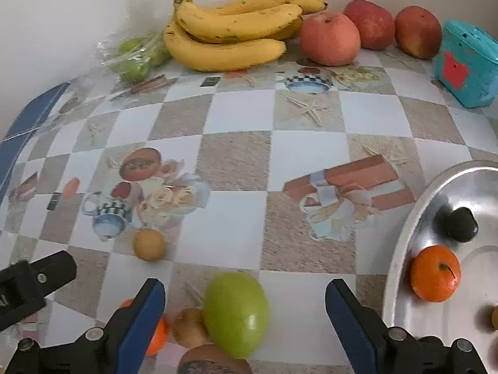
- Tell me the distance from the viewpoint to the green fruit located at x=236, y=311. Answer in cm. Format: JSON
- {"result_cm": 13.5}
- Determine whether the green fruit located at x=236, y=311 is narrower than 6.8 centimetres. Format: JSON
- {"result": true}
